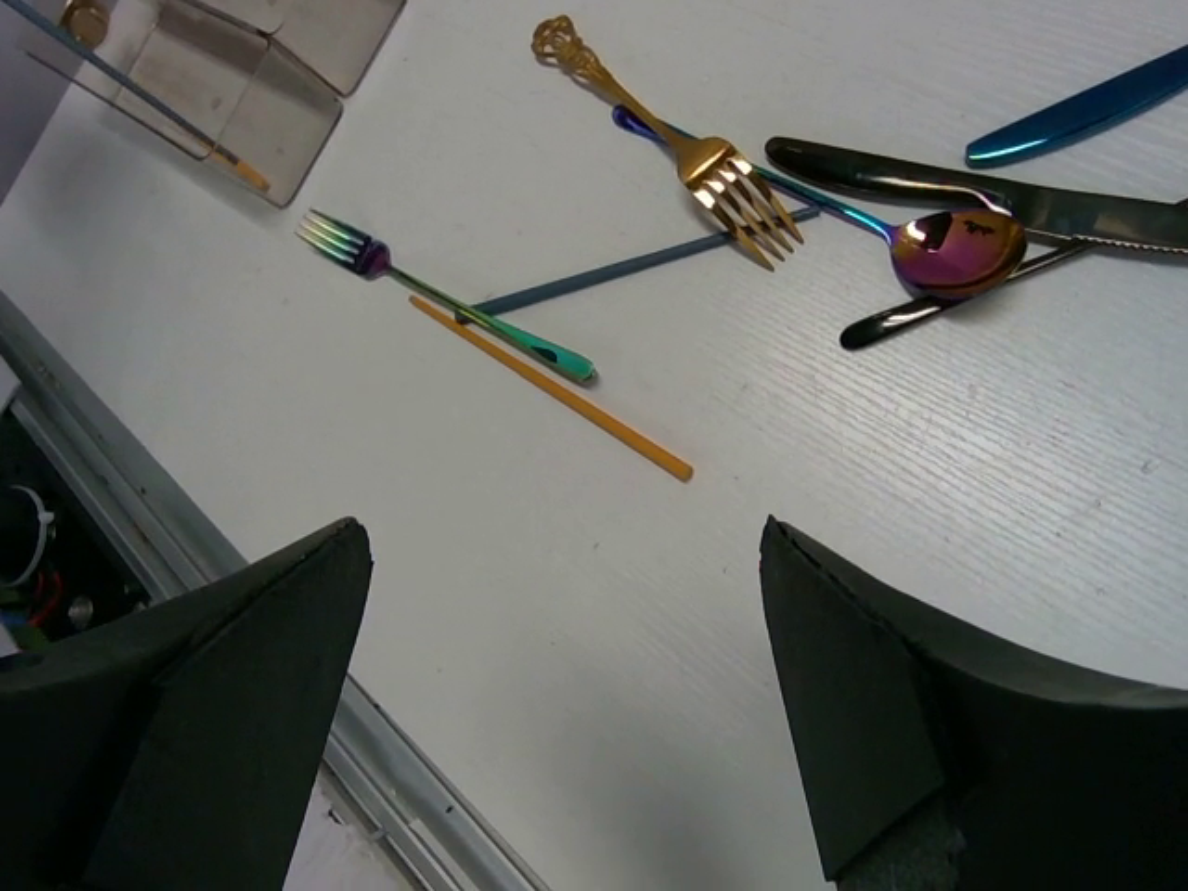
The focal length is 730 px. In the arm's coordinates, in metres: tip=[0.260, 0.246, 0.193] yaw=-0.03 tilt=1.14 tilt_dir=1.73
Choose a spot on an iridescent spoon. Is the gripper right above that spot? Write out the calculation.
Iridescent spoon: pixel (951, 255)
Where the gripper would land: (738, 580)
Offset right in the image ≈ 0.091 m
Offset up in the image ≈ 0.121 m
Image right, in the arm's axes = (cos(yaw), sin(yaw)) = (cos(-0.03), sin(-0.03)) = (1.000, -0.030)
Image up, in the arm's axes = (-sin(yaw), cos(yaw)) = (0.030, 1.000)
Move = offset right × image right + offset up × image up = 0.091 × (1.000, -0.030) + 0.121 × (0.030, 1.000) = (0.095, 0.118) m
Target = tip + move = (0.260, 0.246) + (0.095, 0.118) = (0.355, 0.364) m
Distance to move = √(0.095² + 0.118²) = 0.151 m
Lined up (within 0.02 m)? 0.151 ≥ 0.02, so no
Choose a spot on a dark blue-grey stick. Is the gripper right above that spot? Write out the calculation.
Dark blue-grey stick: pixel (596, 277)
Where the gripper would land: (738, 580)
Offset right in the image ≈ -0.063 m
Offset up in the image ≈ 0.148 m
Image right, in the arm's axes = (cos(yaw), sin(yaw)) = (cos(-0.03), sin(-0.03)) = (1.000, -0.030)
Image up, in the arm's axes = (-sin(yaw), cos(yaw)) = (0.030, 1.000)
Move = offset right × image right + offset up × image up = -0.063 × (1.000, -0.030) + 0.148 × (0.030, 1.000) = (-0.059, 0.150) m
Target = tip + move = (0.260, 0.246) + (-0.059, 0.150) = (0.201, 0.396) m
Distance to move = √((-0.059)² + 0.150²) = 0.161 m
Lined up (within 0.02 m)? 0.161 ≥ 0.02, so no
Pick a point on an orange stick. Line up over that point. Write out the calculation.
Orange stick: pixel (554, 388)
Where the gripper would land: (738, 580)
Offset right in the image ≈ -0.086 m
Offset up in the image ≈ 0.093 m
Image right, in the arm's axes = (cos(yaw), sin(yaw)) = (cos(-0.03), sin(-0.03)) = (1.000, -0.030)
Image up, in the arm's axes = (-sin(yaw), cos(yaw)) = (0.030, 1.000)
Move = offset right × image right + offset up × image up = -0.086 × (1.000, -0.030) + 0.093 × (0.030, 1.000) = (-0.083, 0.096) m
Target = tip + move = (0.260, 0.246) + (-0.083, 0.096) = (0.177, 0.342) m
Distance to move = √((-0.083)² + 0.096²) = 0.127 m
Lined up to begin with (within 0.02 m)? 0.127 ≥ 0.02, so no
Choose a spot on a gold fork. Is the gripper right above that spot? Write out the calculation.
Gold fork: pixel (715, 171)
Where the gripper would land: (738, 580)
Offset right in the image ≈ 0.002 m
Offset up in the image ≈ 0.179 m
Image right, in the arm's axes = (cos(yaw), sin(yaw)) = (cos(-0.03), sin(-0.03)) = (1.000, -0.030)
Image up, in the arm's axes = (-sin(yaw), cos(yaw)) = (0.030, 1.000)
Move = offset right × image right + offset up × image up = 0.002 × (1.000, -0.030) + 0.179 × (0.030, 1.000) = (0.007, 0.179) m
Target = tip + move = (0.260, 0.246) + (0.007, 0.179) = (0.267, 0.425) m
Distance to move = √(0.007² + 0.179²) = 0.179 m
Lined up (within 0.02 m)? 0.179 ≥ 0.02, so no
